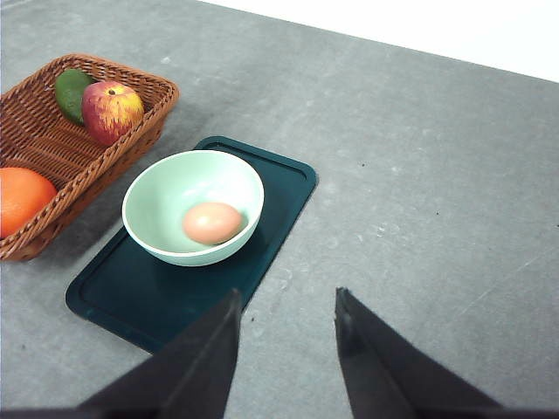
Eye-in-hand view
the depth at the bowl near column 167, row 196?
About 42.4 cm.

Of the green avocado near column 72, row 87 and the tan egg near column 211, row 223, which has the smaller depth?
The tan egg.

Kindly provide the distance between the apple near column 112, row 108 and the green avocado near column 72, row 87.
About 8.8 cm.

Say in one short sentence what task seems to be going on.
The gripper seems to be sorting or moving food-like items between a basket and a bowl on a tray, though it isn't holding anything now.

Say the depth of the apple near column 112, row 108.
About 45.0 cm.

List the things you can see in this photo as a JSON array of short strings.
["brown woven basket", "dark green fruit or vegetable", "red and yellow apple-like fruit", "orange round item", "pale green bowl", "tan egg-shaped item", "dark tray", "grey tabletop", "black gripper fingers"]

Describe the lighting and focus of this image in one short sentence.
The scene is evenly lit and the objects on the table are fairly sharp, while the gripper fingers in the foreground are blurry.

